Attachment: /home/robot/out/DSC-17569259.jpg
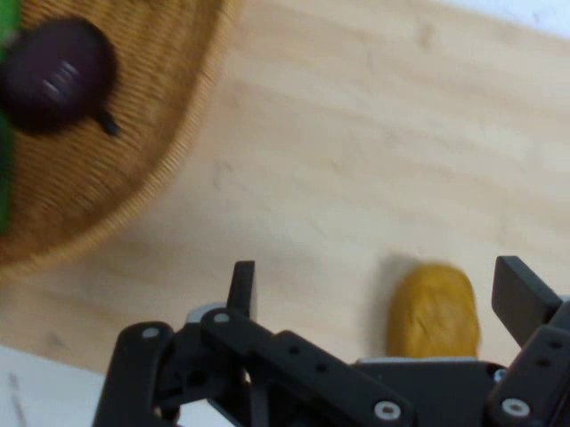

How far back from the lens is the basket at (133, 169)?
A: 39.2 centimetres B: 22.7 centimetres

A

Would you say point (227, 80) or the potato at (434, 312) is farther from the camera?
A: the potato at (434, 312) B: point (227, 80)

B

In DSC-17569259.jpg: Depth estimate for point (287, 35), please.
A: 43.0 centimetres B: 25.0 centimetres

A

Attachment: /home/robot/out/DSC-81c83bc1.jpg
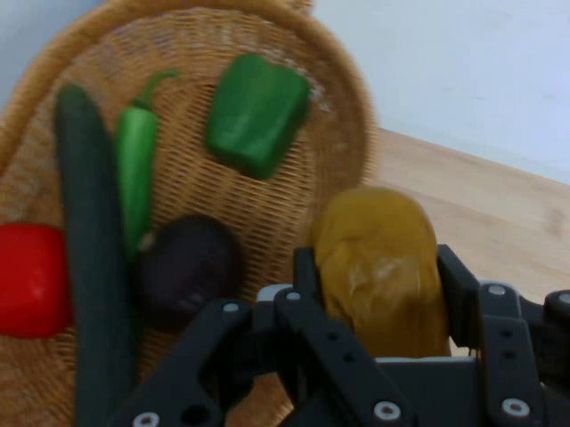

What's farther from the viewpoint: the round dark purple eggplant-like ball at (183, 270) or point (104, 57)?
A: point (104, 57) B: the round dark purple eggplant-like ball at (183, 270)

A

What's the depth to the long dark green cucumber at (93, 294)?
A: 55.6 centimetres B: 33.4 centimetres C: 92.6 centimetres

B

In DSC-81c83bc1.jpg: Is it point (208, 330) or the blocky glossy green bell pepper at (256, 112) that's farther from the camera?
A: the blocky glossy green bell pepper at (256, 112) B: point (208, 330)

A

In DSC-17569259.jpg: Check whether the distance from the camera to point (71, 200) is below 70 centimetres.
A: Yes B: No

A

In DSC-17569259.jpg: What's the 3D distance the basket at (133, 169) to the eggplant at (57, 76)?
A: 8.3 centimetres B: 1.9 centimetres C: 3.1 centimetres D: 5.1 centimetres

A

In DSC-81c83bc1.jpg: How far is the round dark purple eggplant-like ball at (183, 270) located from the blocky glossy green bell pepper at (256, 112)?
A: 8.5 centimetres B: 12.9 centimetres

B

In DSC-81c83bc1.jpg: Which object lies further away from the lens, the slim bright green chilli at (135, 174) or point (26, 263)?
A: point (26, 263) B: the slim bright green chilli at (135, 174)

B

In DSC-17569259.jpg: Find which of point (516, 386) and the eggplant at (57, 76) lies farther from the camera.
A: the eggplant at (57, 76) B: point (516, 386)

A

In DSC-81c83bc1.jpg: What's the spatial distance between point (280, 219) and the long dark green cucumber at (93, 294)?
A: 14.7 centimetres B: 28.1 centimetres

A

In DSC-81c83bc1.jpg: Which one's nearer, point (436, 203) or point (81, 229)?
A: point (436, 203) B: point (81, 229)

B

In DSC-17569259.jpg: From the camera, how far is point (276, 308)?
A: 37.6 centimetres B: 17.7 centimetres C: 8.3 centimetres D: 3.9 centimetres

A

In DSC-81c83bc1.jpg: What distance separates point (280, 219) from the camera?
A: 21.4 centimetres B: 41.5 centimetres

B

